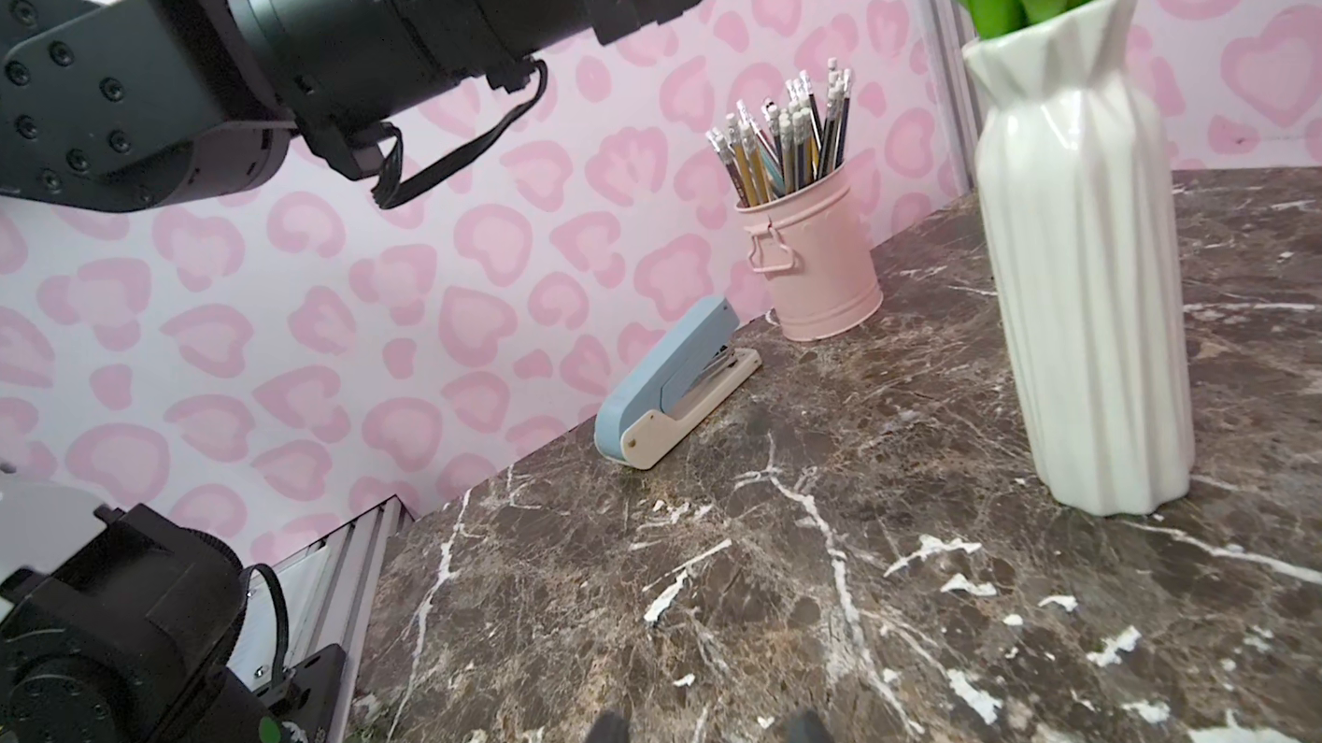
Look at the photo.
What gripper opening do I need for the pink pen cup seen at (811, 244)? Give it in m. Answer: 0.085 m
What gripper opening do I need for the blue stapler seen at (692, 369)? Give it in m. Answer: 0.063 m
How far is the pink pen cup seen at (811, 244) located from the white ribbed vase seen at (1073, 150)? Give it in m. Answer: 0.288 m
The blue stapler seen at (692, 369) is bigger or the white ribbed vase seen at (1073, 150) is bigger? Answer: The white ribbed vase
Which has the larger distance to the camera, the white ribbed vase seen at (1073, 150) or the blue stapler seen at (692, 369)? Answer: The blue stapler
